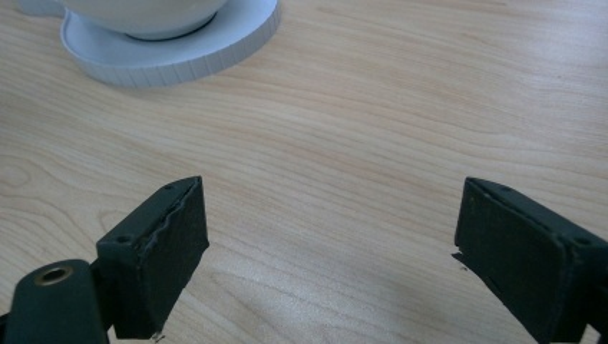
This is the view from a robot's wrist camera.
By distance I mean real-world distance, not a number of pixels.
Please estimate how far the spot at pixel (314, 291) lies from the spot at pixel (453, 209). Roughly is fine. That's roughly 0.07 m.
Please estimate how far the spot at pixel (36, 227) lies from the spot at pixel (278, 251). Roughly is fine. That's roughly 0.12 m.
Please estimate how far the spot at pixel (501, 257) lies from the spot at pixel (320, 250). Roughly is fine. That's roughly 0.07 m.
